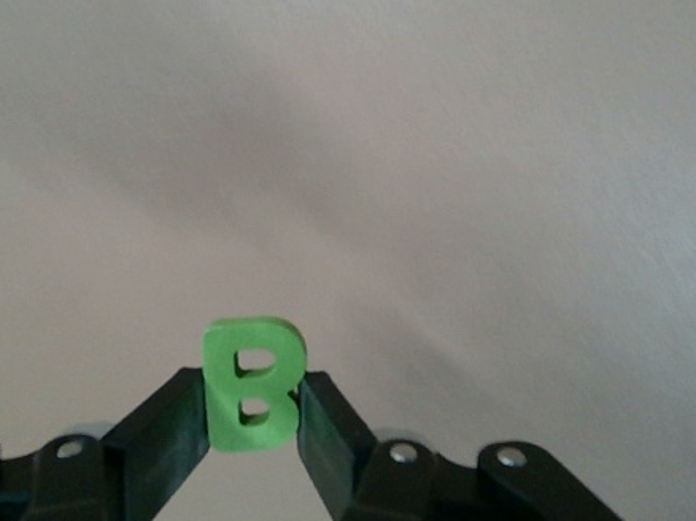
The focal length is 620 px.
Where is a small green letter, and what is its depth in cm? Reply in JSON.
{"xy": [235, 431], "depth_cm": 14.2}
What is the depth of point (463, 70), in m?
0.22
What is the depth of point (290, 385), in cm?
14.2
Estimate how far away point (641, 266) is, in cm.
21.9
